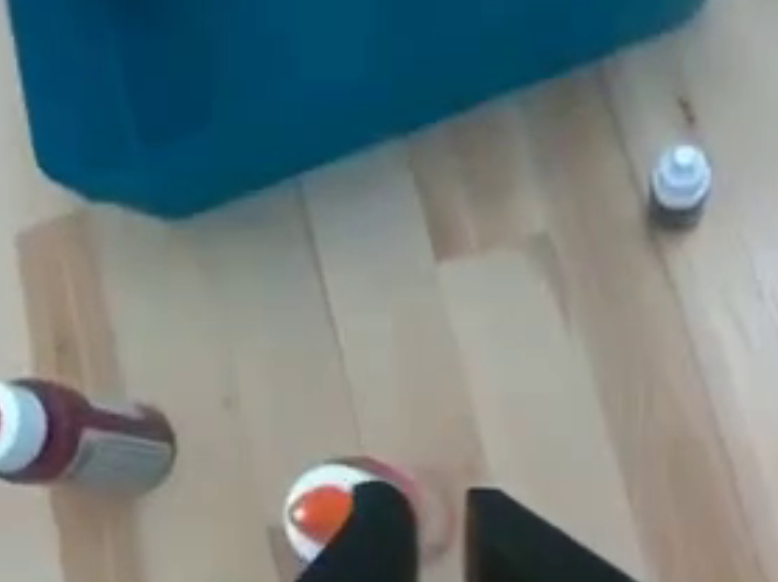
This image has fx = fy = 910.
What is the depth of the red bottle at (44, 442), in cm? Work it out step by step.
True span ≈ 3.2 cm
Edges: (41, 481), (50, 384)
Span in pixels = √((50 − 41)² + (481 − 384)²) = 97 px
Distance from the camera = focal length × true span / span in pixels = 910 × 3.2 / 97 = 30.0 cm
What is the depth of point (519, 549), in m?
0.09
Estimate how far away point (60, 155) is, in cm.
32.9
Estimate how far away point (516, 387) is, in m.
0.33
